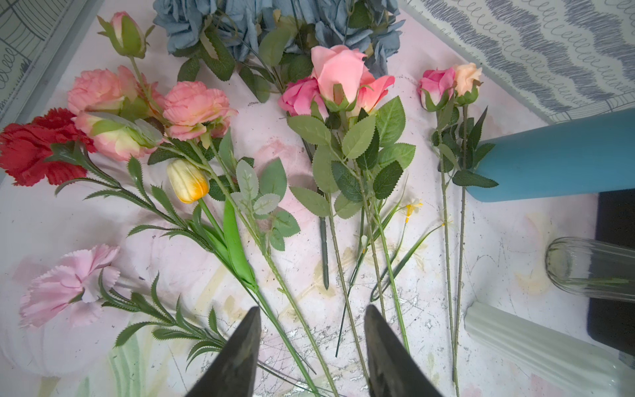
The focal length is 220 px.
<question>What move in the plane at right angles to the fingers makes the tool tip face the small white vase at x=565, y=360 head-on? Roughly is fine.</question>
<answer>Right 290 millimetres; down 188 millimetres.</answer>
<question>From the jaws, how far left or right is the yellow tulip at x=190, y=185? Roughly is fine.</question>
<answer>Left 123 millimetres.</answer>
<question>In gripper-forward terms, how far away is the yellow tulip at x=190, y=185 from the tips? Roughly is fine.</question>
<answer>141 millimetres.</answer>
